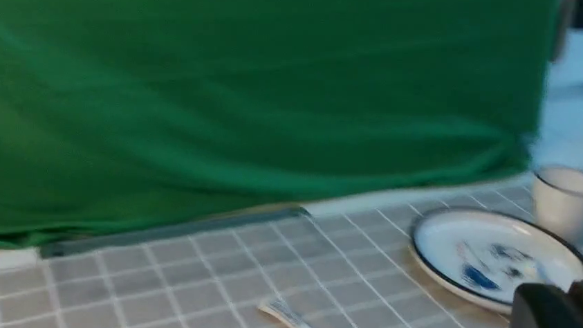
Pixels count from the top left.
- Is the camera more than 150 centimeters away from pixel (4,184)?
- no
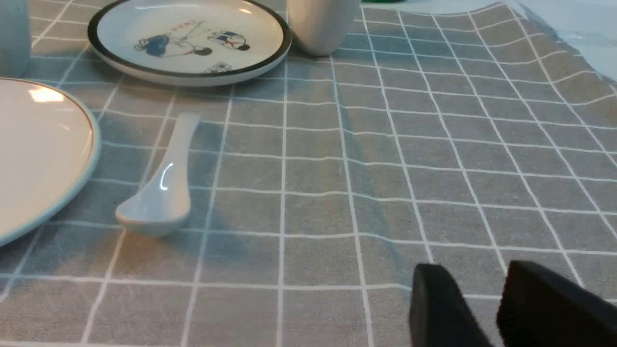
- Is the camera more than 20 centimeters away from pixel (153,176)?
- yes
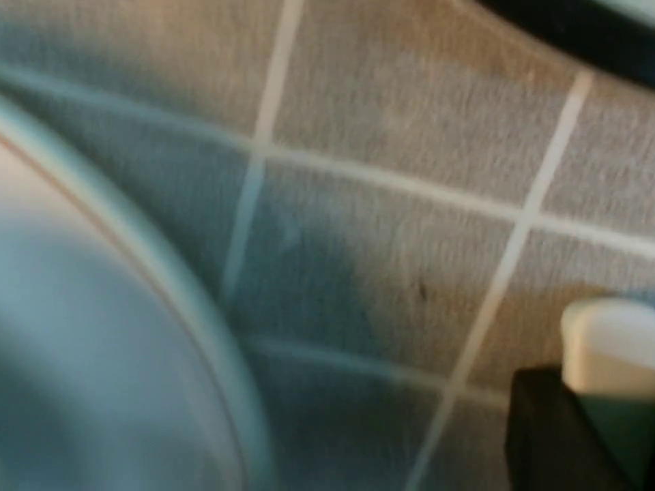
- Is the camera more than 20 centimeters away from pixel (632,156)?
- no
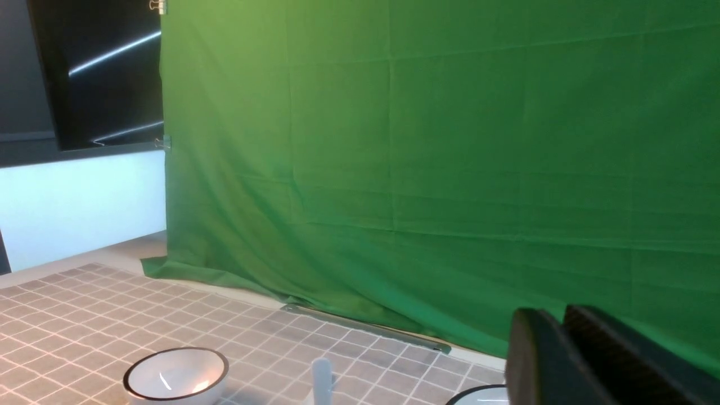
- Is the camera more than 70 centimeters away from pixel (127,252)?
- yes
